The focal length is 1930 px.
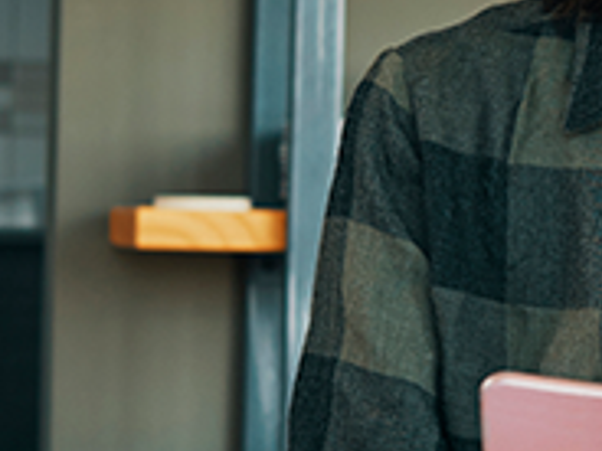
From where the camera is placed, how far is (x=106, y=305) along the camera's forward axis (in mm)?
2759

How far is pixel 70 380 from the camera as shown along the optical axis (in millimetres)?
2761

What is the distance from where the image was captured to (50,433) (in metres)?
2.77

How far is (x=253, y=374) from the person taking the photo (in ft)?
8.93

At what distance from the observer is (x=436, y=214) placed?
1.14 m

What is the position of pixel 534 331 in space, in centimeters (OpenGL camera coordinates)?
(14, -6, -113)

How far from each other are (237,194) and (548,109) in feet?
5.35

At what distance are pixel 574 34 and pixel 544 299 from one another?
173 millimetres

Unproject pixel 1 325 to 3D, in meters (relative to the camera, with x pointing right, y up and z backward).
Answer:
(-0.57, -0.19, -3.92)

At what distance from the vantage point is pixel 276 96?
8.92 ft

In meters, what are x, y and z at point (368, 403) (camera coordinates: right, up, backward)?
(0.04, -0.10, -1.08)

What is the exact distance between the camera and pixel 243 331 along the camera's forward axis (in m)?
2.75

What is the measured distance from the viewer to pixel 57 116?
2741 mm

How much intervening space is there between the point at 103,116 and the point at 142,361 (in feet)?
1.13

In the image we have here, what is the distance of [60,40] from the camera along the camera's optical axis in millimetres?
2719
